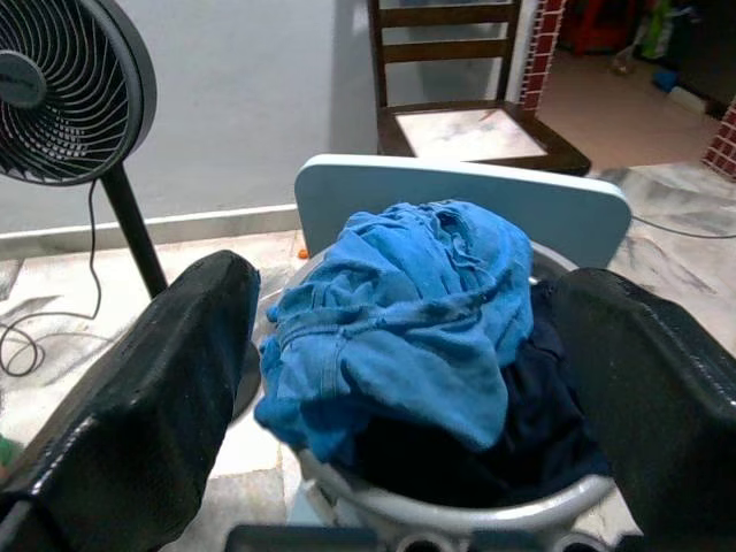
**Which is closer to the camera if you compare the point at (554, 403) and the point at (112, 139)?**
point at (554, 403)

**Find how much deeper the point at (22, 324) is than the point at (488, 323) in this image. (Unit: m) Just the number.**
0.856

**Length of the straight line joining the point at (112, 139) and the point at (175, 530) in m? Just the number.**
0.629

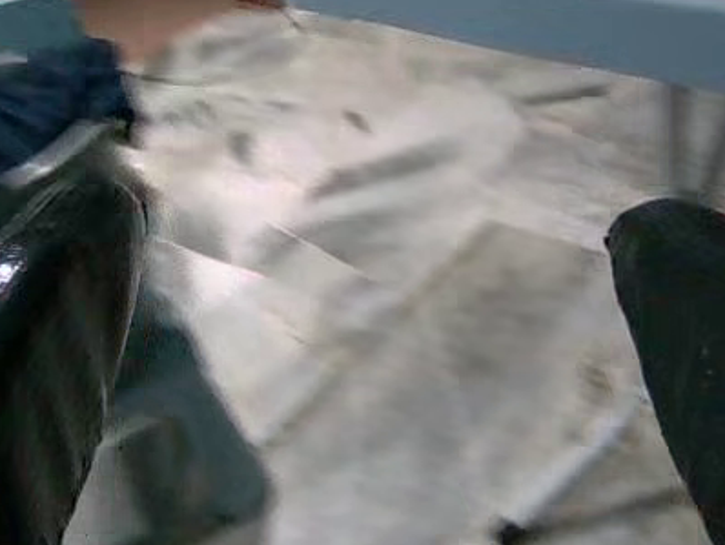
**Which is closer to the camera if you compare the point at (50, 290) and the point at (11, 88)?**
point at (50, 290)

**Find how much deeper the point at (157, 427) is than the point at (237, 449) in this image. (Unit: m) Just the number.**
0.171

**Length of the straight line joining the point at (11, 88) and the point at (314, 445) in m? Just the number.**
0.630

